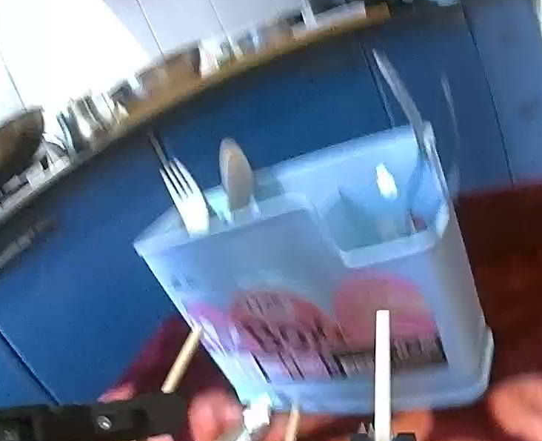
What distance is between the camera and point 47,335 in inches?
26.22

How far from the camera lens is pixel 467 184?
1103 mm

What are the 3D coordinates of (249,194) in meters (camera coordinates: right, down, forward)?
(-0.013, -0.016, 0.281)

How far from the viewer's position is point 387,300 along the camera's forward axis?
21.5 centimetres

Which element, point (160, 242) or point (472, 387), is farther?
point (160, 242)

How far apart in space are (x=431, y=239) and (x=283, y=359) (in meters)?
0.12

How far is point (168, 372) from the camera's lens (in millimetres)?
418

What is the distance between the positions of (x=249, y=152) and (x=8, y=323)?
50.1 centimetres

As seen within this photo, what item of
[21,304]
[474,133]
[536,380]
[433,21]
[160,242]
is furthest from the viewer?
[474,133]

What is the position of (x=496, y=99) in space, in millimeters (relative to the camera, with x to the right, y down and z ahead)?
(595, -366, 1131)

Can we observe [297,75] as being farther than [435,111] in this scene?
No

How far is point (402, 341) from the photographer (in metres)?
0.22

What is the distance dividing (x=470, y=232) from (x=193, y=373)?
28.6 centimetres

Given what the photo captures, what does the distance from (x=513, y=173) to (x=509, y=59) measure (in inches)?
13.70

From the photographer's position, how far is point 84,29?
1.11 m

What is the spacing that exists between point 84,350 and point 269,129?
496mm

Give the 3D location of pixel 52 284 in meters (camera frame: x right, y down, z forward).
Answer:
(-0.356, 0.079, 0.670)

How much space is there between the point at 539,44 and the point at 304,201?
56.18 inches

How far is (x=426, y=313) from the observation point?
8.30 inches

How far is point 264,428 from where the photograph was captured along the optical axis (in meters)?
0.28

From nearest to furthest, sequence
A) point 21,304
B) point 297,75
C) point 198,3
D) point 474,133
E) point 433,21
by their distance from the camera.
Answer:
point 21,304 → point 297,75 → point 433,21 → point 474,133 → point 198,3

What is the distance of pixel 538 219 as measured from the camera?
357 millimetres
